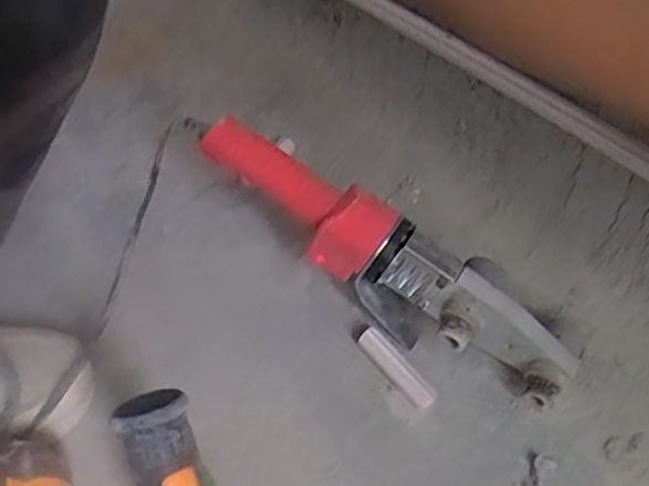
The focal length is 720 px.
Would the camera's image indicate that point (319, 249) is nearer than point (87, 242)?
Yes

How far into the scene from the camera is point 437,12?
638mm

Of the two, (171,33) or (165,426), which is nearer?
(165,426)

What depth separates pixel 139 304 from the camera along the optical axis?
2.134 feet

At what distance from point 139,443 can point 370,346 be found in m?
0.269

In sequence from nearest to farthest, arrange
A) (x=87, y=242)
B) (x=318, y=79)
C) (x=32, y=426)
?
1. (x=32, y=426)
2. (x=87, y=242)
3. (x=318, y=79)

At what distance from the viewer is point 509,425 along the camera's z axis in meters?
0.552

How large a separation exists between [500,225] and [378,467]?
268 millimetres

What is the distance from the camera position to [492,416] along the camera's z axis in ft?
1.834

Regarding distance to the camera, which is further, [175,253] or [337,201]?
[175,253]

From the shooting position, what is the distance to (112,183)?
0.752 meters

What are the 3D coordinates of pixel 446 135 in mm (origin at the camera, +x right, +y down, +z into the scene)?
(116, -103, 681)

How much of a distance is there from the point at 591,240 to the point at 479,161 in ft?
0.417

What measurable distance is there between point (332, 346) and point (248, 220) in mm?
161

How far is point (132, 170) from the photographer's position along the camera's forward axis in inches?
30.39

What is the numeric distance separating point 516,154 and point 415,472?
28.3cm

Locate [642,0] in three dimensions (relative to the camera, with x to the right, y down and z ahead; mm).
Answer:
(179, -136, 395)

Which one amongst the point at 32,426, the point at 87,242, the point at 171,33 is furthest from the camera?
the point at 171,33

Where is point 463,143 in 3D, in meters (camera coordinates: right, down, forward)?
(0.131, -0.094, 0.669)

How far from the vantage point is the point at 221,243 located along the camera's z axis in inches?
26.85

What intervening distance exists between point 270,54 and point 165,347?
38.9cm

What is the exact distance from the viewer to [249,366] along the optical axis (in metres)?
0.601

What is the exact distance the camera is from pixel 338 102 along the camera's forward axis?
79.3 centimetres
